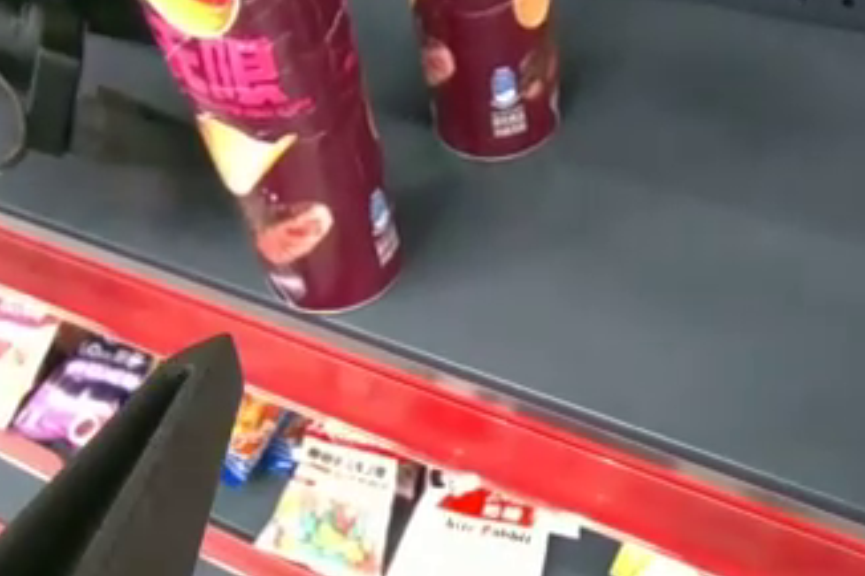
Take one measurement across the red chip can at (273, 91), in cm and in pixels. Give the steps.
True size ≈ 6.2 cm
Edges: (199, 127), (355, 53)
Size in the image = √((355 − 199)² + (127 − 53)²) = 173 px
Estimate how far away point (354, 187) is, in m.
0.340
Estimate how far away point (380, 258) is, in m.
0.381
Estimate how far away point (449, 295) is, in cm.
39.5
